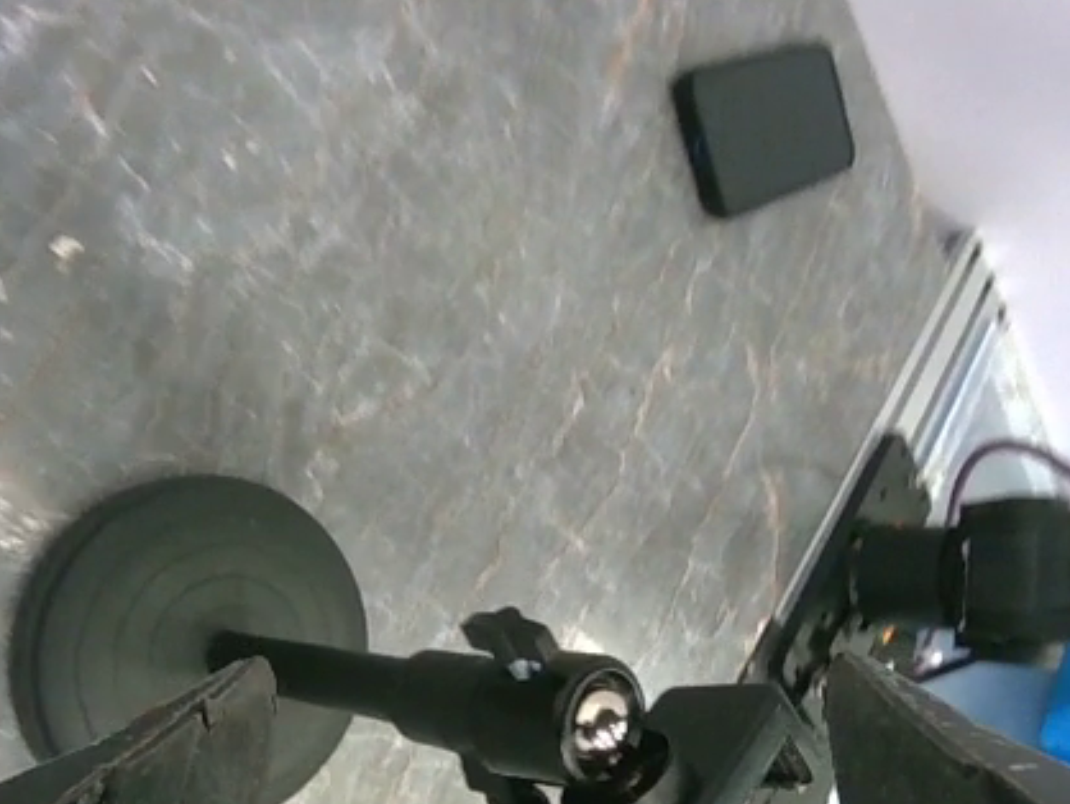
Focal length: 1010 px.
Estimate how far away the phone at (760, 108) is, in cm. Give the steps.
Actual size ≈ 7.4 cm
Edge pixels: (746, 54), (783, 195)
Size in the image = √((783 − 746)² + (195 − 54)²) = 146 px
Distance from the camera = focal length × actual size / size in the image = 1010 × 7.4 / 146 = 51.2 cm
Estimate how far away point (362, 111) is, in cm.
36.3
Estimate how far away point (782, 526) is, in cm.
55.9
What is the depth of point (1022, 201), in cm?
70.4
